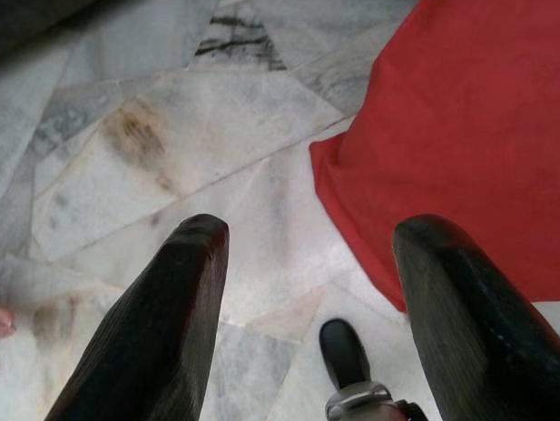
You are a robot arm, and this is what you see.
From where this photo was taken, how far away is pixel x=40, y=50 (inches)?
33.6 inches
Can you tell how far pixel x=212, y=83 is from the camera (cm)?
75.3 centimeters
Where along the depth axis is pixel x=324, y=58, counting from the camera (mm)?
722 millimeters
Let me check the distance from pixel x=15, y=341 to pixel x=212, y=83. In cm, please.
64.7 centimeters
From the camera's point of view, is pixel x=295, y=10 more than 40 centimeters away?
yes
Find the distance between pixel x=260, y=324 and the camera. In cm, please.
65.8 centimeters
